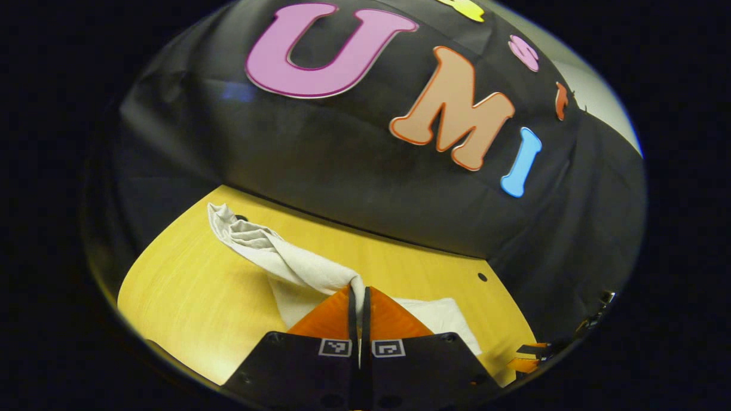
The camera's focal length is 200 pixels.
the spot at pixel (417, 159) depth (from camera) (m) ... 0.416
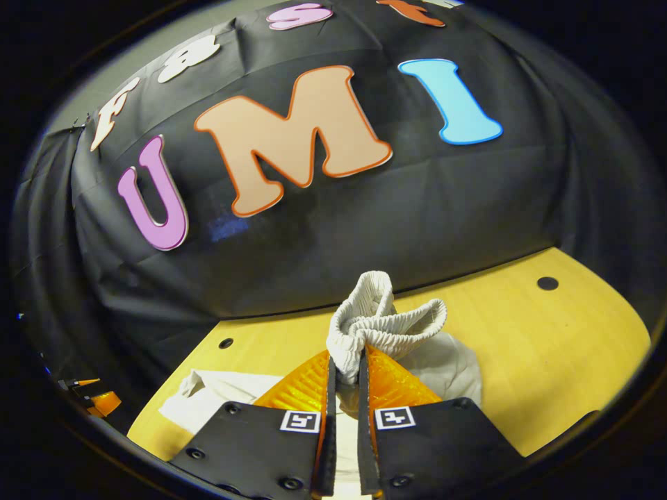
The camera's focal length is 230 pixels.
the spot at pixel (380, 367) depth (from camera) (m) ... 0.103
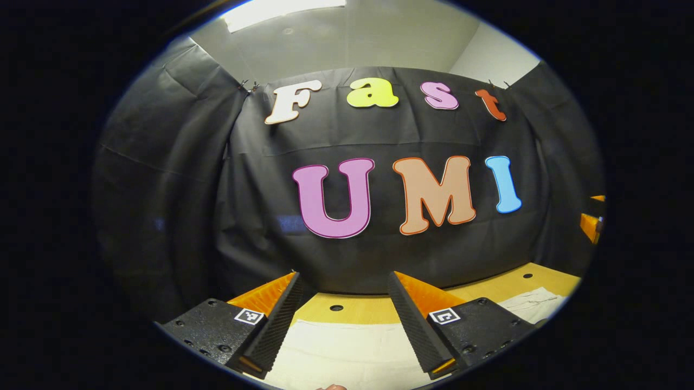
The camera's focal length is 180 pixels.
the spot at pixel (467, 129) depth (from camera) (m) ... 0.592
